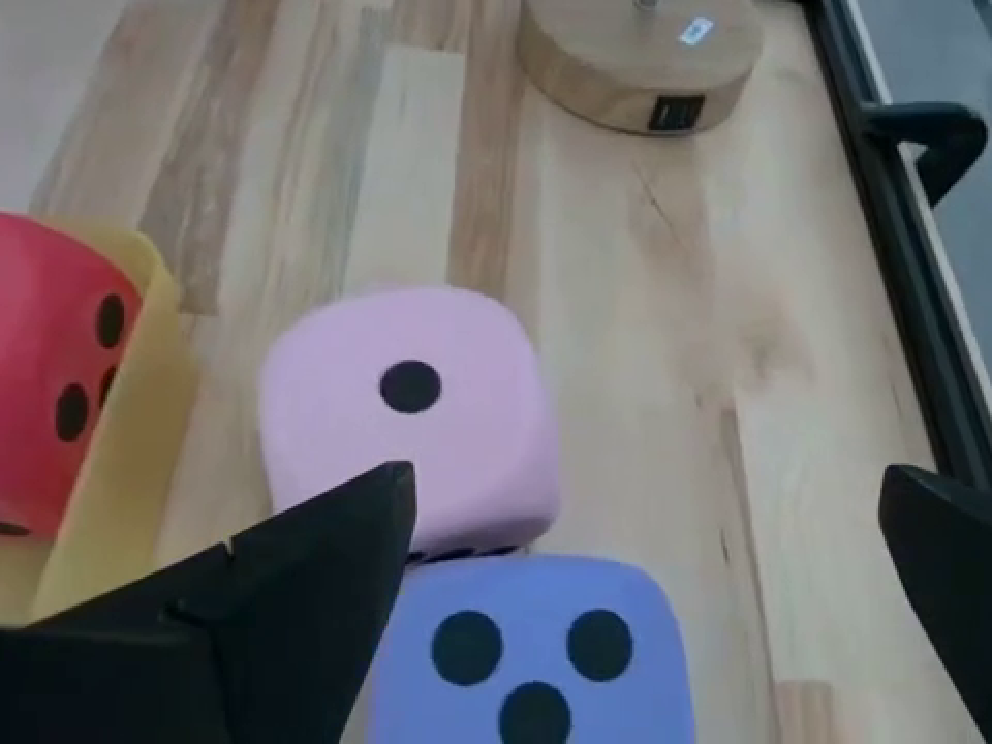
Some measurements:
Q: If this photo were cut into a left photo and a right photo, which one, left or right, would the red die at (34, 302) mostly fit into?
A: Left.
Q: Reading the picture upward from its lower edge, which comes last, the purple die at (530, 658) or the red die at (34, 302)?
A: The red die.
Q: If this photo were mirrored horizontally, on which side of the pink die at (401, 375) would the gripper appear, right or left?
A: Left.
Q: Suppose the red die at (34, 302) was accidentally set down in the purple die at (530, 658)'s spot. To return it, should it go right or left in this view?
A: Left.
